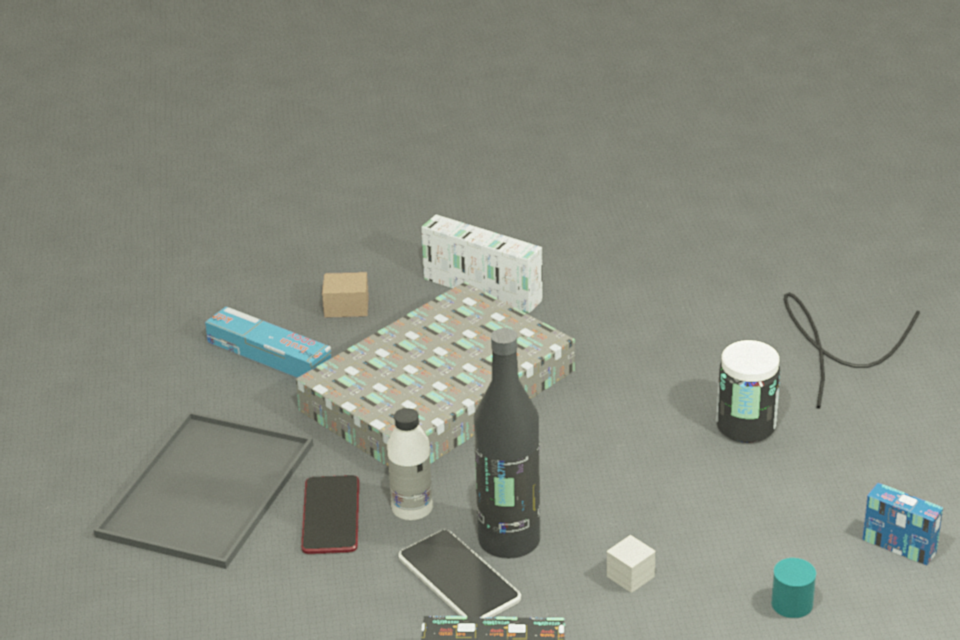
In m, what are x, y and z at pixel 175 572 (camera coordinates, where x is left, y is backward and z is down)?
(0.365, -2.299, 0.303)

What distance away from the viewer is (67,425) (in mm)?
2543

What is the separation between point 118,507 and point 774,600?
0.81 metres

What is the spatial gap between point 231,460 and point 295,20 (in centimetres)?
129.1

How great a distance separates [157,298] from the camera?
2.79 metres

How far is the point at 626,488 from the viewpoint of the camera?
94.65 inches

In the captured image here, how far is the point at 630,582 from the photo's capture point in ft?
7.35

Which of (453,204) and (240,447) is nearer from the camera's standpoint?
(240,447)

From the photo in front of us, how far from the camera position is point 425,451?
2320 mm

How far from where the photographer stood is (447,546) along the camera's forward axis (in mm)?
2311

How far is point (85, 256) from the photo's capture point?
2.88 meters

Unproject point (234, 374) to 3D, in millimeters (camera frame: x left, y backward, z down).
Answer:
(336, -2627, 75)

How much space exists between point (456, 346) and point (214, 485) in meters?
0.38

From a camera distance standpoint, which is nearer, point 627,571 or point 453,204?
point 627,571

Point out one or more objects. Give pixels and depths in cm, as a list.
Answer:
- block [630, 564]: 222.9 cm
- phone [330, 514]: 236.6 cm

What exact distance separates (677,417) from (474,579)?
1.349 ft

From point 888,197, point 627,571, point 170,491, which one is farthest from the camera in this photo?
point 888,197

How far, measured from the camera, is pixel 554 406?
8.357 feet
